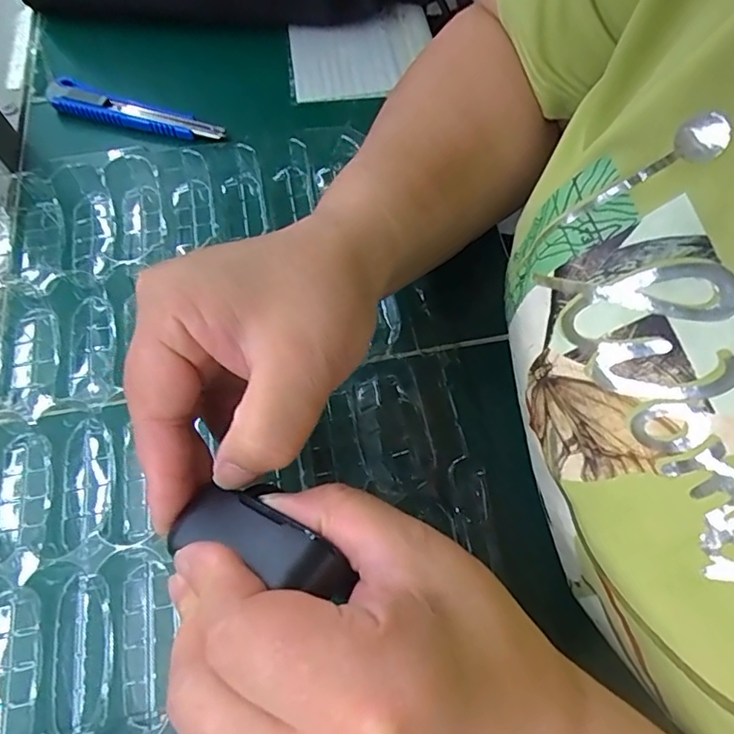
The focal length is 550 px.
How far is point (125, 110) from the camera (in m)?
0.384
